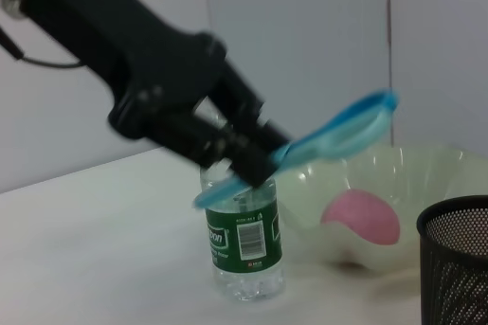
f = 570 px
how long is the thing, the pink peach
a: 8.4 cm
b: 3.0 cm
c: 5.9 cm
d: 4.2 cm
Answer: c
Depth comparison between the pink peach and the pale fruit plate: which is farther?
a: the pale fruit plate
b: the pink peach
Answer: a
